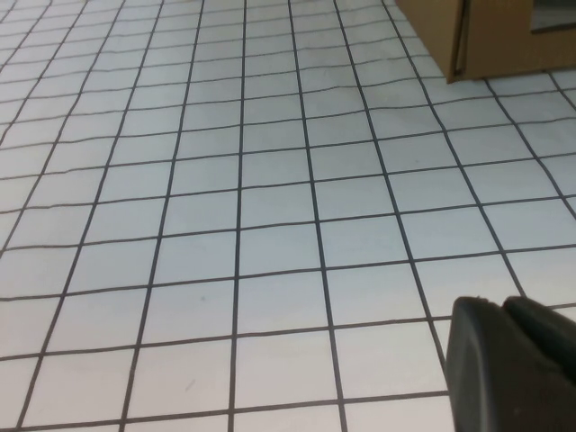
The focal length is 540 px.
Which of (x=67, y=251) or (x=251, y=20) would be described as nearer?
(x=67, y=251)

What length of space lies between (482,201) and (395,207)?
0.05 meters

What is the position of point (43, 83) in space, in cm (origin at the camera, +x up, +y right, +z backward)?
(12.8, -21.7, -50.1)

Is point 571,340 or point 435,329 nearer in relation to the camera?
point 571,340

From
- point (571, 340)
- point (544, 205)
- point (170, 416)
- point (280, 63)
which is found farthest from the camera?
point (280, 63)

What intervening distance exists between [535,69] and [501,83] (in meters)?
0.03

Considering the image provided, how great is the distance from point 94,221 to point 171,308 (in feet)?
0.31

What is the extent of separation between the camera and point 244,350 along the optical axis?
0.26m

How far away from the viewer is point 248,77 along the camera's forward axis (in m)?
0.47

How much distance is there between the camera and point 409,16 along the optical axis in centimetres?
51.4

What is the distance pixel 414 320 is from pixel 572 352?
181 millimetres

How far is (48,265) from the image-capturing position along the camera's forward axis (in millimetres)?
322

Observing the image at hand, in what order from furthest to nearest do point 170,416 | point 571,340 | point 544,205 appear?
point 544,205, point 170,416, point 571,340

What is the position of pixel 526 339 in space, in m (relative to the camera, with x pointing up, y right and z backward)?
(-0.020, 0.042, -0.095)

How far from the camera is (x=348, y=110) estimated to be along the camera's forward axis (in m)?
0.42

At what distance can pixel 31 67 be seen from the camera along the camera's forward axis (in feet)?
1.74

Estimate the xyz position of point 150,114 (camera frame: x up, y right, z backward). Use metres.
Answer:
(0.088, -0.106, -0.440)

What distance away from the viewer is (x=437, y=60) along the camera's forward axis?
1.470 ft

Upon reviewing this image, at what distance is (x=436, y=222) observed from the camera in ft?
1.04

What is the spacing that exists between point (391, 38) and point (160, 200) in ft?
0.90

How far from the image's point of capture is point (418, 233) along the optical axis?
1.022ft

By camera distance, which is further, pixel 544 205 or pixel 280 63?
pixel 280 63

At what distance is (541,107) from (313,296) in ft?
0.77
